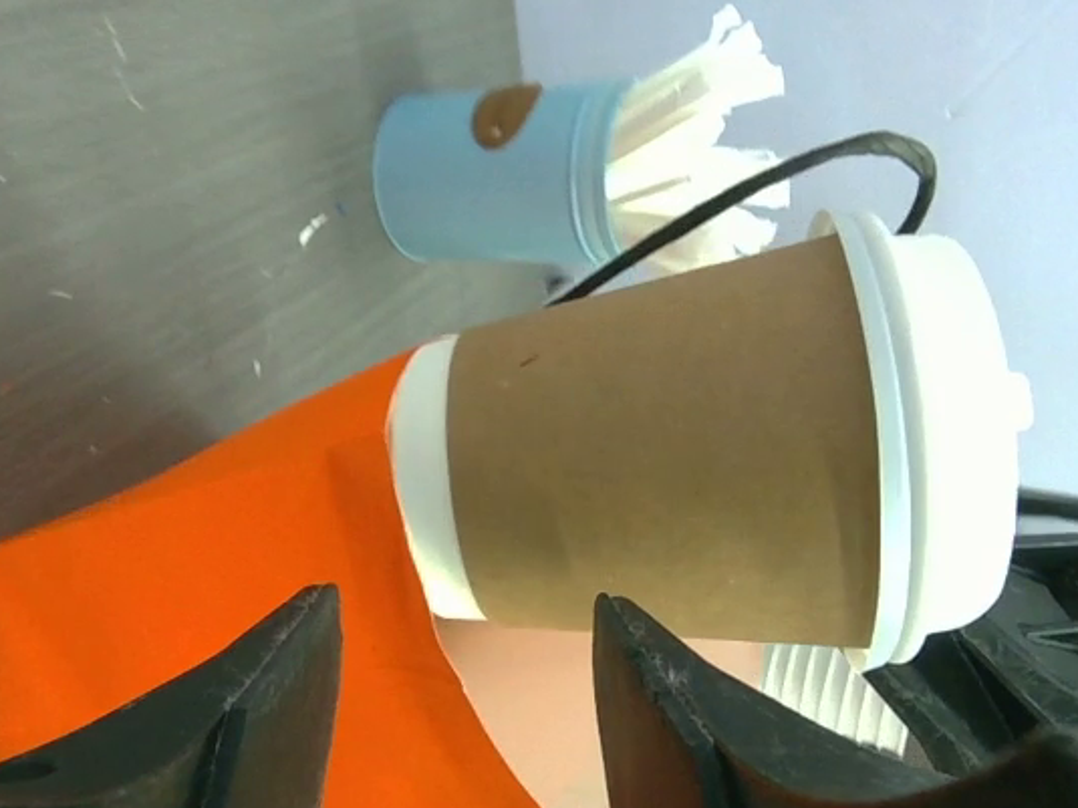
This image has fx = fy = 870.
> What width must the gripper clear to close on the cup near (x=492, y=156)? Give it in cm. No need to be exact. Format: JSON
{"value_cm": 10}
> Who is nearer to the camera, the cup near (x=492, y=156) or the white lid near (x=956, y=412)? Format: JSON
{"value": "white lid"}
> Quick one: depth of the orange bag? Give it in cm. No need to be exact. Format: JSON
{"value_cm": 26}
